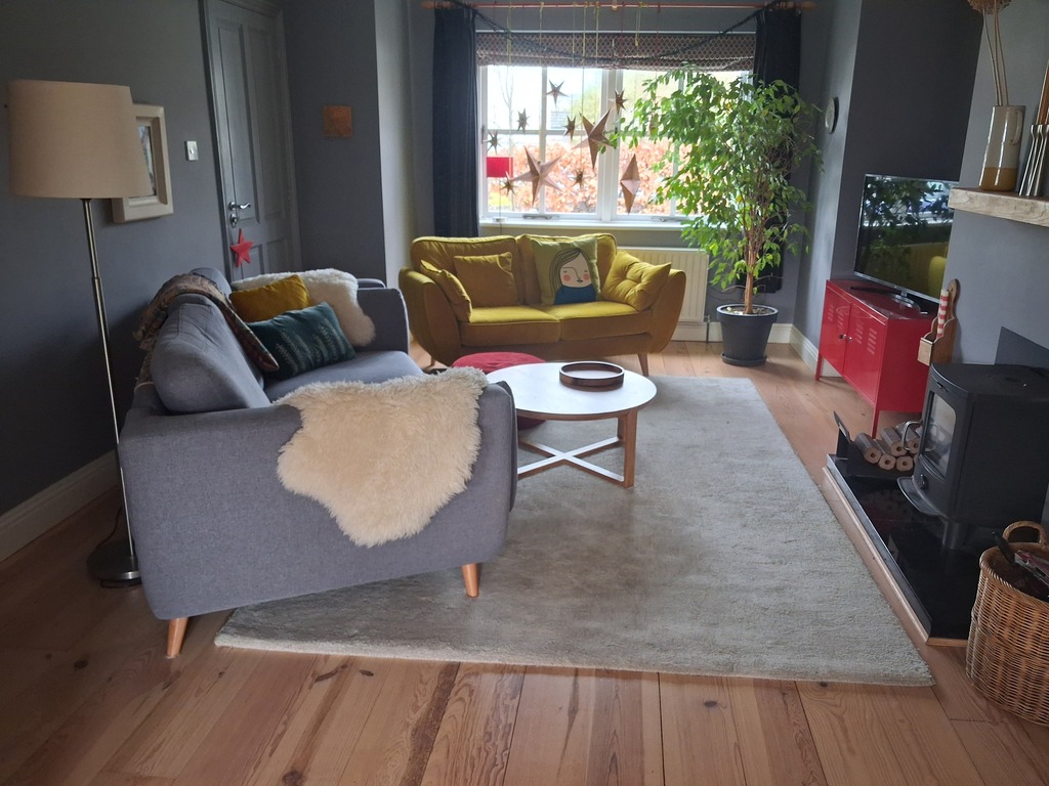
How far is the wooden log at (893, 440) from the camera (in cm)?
352.4
